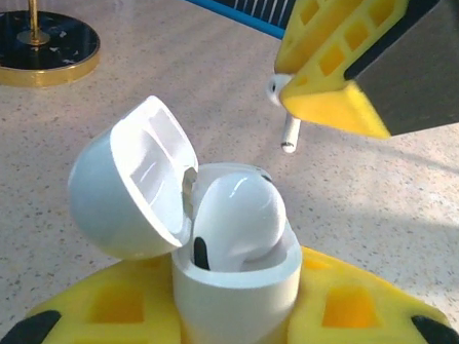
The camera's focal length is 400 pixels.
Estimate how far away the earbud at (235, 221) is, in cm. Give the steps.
True span ~ 1.6 cm
Opposite edges: (194, 221), (285, 221)
Span in the image = 285 - 194 = 91 px
Distance from the camera = focal length * true span / span in the image = 400 * 1.6 / 91 = 7.0 cm
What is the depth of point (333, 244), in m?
0.355
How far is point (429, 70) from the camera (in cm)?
12.0
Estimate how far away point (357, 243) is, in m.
0.362
